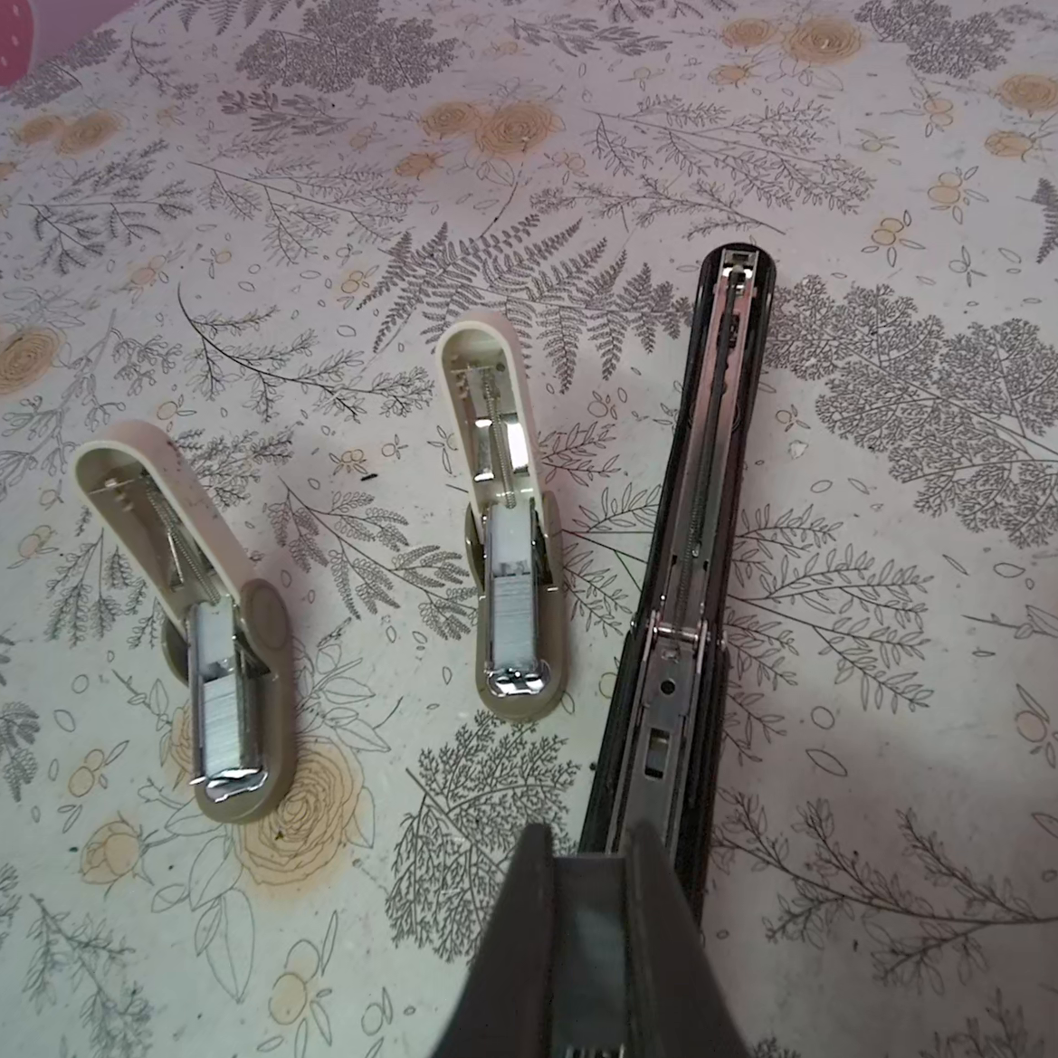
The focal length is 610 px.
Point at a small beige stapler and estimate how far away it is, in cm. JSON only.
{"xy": [224, 635], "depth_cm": 19.0}
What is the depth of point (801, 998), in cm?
14.8
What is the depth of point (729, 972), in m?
0.152
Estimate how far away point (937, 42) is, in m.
0.317
